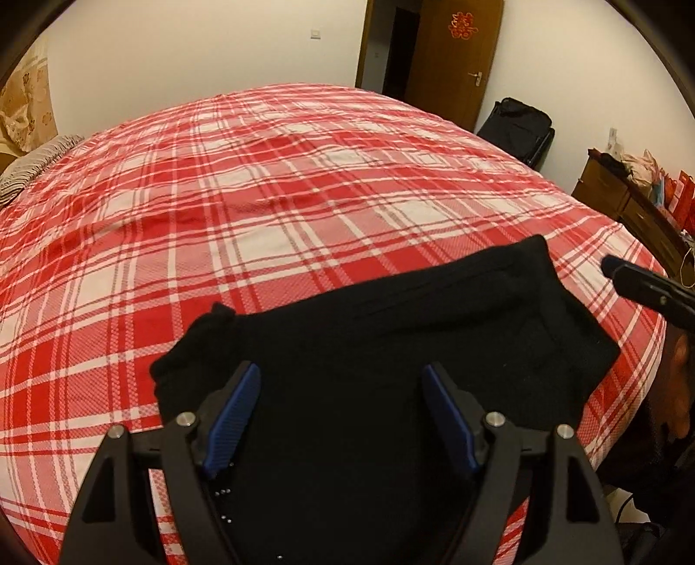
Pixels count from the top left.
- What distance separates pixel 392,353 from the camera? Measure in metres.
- I'd estimate 0.144 metres.
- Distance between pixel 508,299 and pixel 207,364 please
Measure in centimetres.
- Looks like 20.9 centimetres.
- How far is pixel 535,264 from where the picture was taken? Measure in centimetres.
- Depth: 19.9 centimetres.
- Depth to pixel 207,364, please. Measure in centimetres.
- That's 13.0 centimetres.
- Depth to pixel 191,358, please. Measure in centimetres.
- About 13.1 centimetres.
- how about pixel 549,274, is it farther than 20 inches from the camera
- nope
